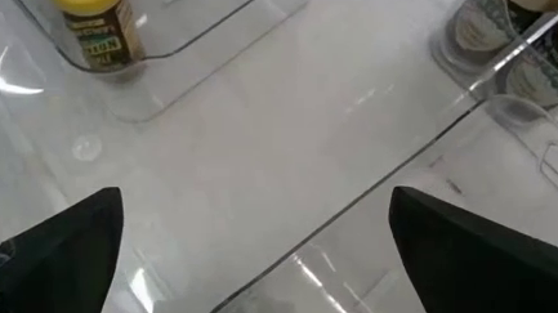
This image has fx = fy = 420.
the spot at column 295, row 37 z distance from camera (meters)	0.395
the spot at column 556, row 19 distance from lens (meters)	0.307
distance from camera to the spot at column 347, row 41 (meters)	0.400
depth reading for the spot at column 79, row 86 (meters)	0.350
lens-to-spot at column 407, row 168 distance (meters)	0.367
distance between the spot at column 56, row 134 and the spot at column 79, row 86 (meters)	0.047
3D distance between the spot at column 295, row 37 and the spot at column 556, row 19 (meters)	0.194
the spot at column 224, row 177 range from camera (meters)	0.343
